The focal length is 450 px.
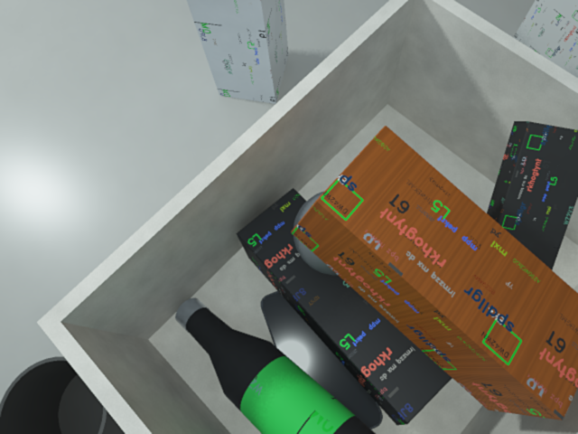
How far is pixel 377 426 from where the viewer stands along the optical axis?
412 mm

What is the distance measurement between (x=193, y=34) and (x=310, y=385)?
0.462m

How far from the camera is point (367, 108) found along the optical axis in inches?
19.02

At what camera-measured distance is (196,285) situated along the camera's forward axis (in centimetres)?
45.5

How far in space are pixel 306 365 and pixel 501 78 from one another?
12.31 inches

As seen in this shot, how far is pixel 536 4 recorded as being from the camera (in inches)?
17.30

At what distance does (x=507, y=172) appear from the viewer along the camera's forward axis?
0.319 meters

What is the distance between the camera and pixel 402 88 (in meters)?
0.488

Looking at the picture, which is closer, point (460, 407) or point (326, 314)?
point (326, 314)

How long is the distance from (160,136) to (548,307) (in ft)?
1.440

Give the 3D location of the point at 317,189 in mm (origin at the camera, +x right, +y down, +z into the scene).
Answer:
(32, -31, 501)

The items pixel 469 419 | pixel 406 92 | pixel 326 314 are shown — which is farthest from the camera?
pixel 406 92

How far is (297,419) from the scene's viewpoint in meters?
0.337

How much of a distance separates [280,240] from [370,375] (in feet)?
0.455

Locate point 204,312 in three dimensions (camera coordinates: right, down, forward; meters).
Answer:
(-0.082, 0.092, 0.431)

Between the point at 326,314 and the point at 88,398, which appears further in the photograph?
the point at 88,398

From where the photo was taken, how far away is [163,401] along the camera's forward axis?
33.9 centimetres

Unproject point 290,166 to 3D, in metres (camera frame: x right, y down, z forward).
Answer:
(0.001, -0.048, 0.428)

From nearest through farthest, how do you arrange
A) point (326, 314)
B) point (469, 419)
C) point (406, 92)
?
point (326, 314) → point (469, 419) → point (406, 92)

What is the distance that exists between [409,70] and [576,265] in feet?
0.863

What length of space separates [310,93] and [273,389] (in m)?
0.236

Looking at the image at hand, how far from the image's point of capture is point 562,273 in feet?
1.492

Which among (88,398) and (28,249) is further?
(28,249)
